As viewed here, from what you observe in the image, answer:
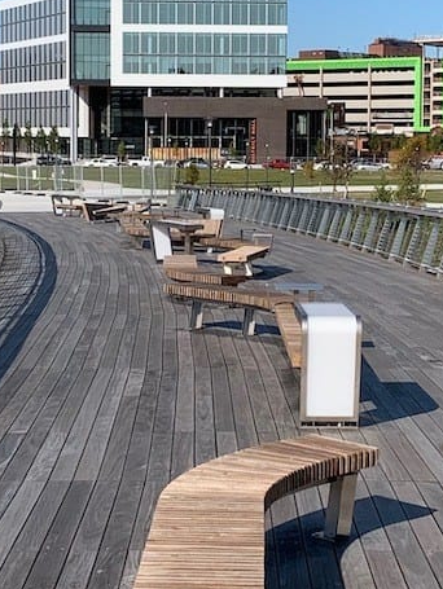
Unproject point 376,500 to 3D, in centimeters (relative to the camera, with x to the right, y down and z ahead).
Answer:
(77, 102, 612)

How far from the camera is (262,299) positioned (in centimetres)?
1027

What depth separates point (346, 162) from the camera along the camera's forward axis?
57.0m

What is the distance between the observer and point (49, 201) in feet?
140

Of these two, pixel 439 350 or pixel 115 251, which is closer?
pixel 439 350

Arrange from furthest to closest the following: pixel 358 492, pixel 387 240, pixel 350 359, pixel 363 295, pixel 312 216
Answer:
pixel 312 216, pixel 387 240, pixel 363 295, pixel 350 359, pixel 358 492

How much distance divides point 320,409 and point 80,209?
24531 millimetres

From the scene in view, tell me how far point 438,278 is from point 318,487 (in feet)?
34.9

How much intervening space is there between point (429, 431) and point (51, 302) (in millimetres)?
7078

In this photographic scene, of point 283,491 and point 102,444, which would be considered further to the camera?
point 102,444

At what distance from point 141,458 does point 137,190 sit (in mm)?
43825

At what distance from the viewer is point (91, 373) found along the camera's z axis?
9.41 m

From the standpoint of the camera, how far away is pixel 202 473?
195 inches

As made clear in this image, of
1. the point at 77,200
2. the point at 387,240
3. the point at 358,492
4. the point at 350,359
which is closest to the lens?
the point at 358,492

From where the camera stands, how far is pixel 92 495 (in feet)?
19.9

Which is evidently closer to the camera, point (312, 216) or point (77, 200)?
point (312, 216)

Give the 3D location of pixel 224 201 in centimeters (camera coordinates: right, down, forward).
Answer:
(9, -248, 3203)

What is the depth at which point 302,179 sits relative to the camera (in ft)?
216

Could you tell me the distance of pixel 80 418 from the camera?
778 centimetres

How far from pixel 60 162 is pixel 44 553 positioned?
246 feet

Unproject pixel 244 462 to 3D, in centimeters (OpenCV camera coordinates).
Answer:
(9, 70, 509)

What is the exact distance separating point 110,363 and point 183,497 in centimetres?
534

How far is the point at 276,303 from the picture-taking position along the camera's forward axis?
10.2m
